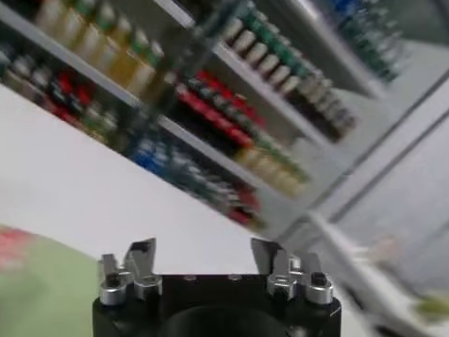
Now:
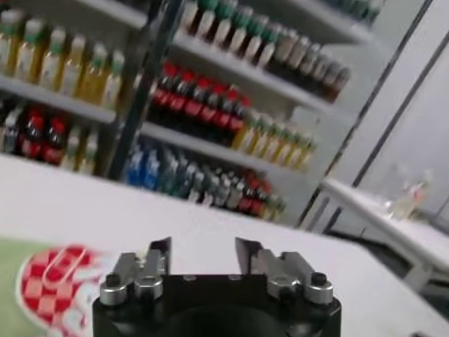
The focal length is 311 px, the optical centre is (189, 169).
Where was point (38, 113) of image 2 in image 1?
[67, 79]
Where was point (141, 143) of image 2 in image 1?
[153, 133]
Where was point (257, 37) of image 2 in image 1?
[286, 66]
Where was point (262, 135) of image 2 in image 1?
[266, 156]
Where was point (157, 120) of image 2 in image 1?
[176, 117]
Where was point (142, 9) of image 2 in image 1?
[191, 12]
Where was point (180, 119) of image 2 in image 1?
[196, 121]
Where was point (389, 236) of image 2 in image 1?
[355, 278]
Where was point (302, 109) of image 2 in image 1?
[305, 142]
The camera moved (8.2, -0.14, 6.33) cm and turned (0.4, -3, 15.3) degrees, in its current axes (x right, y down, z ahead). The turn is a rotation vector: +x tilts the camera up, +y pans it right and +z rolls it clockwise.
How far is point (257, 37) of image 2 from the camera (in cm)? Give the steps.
Match in image 1: (286, 66)
Lens distortion: small
With the camera's turn undone = (286, 66) rotated by (-0.4, 3, -15.3) degrees = (273, 42)
Shift in x = 273 - 257 = 16 px
Pixels from centre = 273 - 189 = 84 px
Depth = (focal length · move right - pixels from centre · move ahead) / shift = (311 · 8.2 - 84 · 6.33) / 16 = (2550.2 - 531.72) / 16 = 2018.48 / 16 = 126.2 cm
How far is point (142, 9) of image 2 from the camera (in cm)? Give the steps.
Match in image 1: (191, 12)
Lens distortion: small
With the camera's turn undone = (191, 12) rotated by (-0.4, 3, -15.3) degrees = (166, 18)
Shift in x = 166 - 142 = 24 px
Pixels from centre = 166 - 189 = -23 px
Depth = (focal length · move right - pixels from centre · move ahead) / shift = (311 · 8.2 - (-23) · 6.33) / 24 = (2550.2 - (-145.59)) / 24 = 2695.79 / 24 = 112.3 cm
